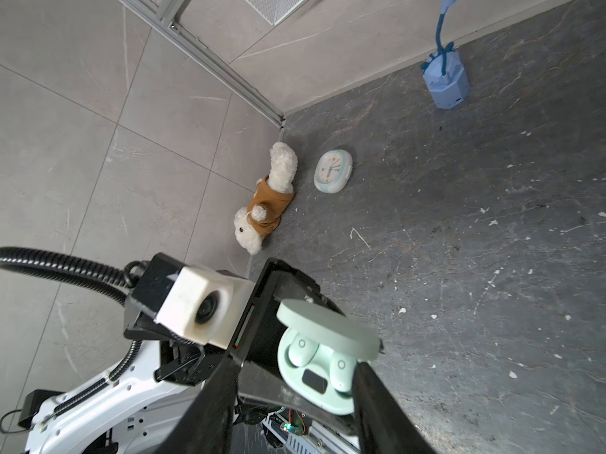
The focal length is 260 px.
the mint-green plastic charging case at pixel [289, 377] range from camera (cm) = 15.6
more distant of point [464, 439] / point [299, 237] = point [299, 237]
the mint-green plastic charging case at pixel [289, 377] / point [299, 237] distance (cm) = 54.1
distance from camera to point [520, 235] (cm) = 38.7
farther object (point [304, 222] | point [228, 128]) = point [228, 128]
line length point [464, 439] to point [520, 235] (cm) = 28.6
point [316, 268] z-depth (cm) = 62.5
